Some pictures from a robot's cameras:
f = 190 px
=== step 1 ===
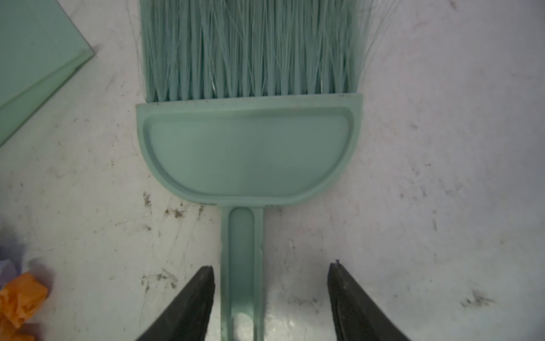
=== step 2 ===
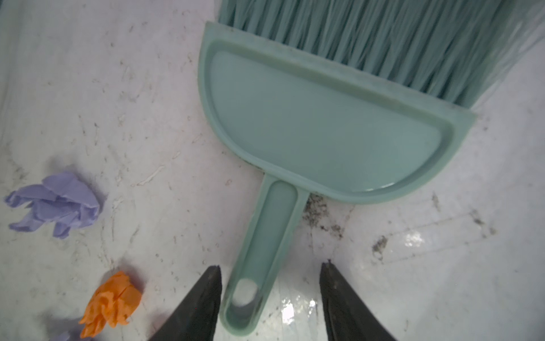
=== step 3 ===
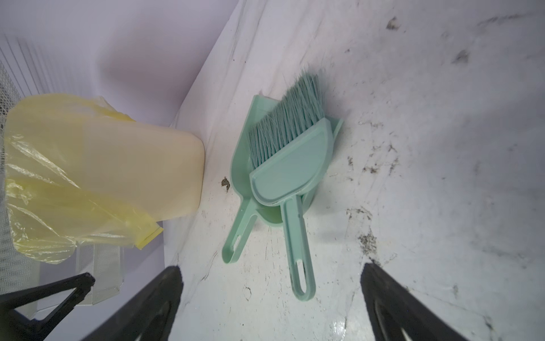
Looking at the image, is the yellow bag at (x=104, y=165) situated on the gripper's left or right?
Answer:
left
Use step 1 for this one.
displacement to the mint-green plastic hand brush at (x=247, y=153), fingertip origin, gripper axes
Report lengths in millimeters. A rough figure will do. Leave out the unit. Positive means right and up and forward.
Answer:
-10, 45, 36
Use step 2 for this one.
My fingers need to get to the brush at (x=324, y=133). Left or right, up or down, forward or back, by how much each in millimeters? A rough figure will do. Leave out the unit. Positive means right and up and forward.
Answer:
27, 60, 23
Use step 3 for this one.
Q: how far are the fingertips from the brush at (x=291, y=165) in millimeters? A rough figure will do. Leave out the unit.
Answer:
123
